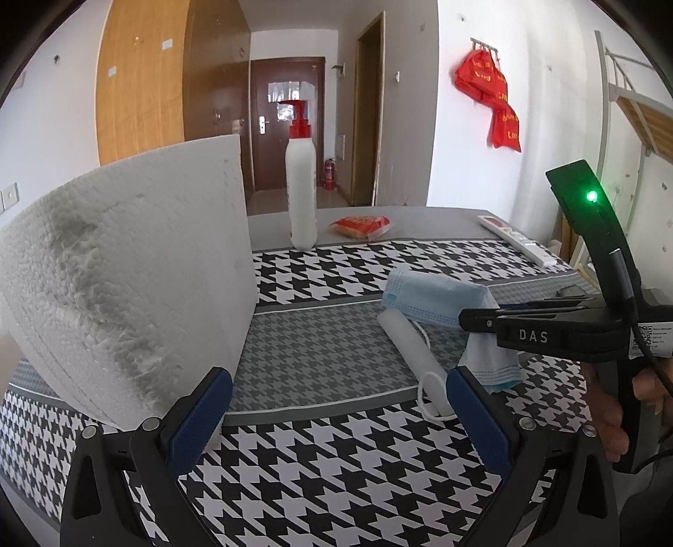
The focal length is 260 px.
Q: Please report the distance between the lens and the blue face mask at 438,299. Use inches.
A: about 8.3 in
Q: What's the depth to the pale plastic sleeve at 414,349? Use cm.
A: about 19.1 cm
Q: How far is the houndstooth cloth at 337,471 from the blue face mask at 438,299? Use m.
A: about 0.156 m
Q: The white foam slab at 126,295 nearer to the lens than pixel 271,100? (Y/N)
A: Y
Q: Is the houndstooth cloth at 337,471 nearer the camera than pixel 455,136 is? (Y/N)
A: Y
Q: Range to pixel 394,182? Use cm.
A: about 166.7 cm
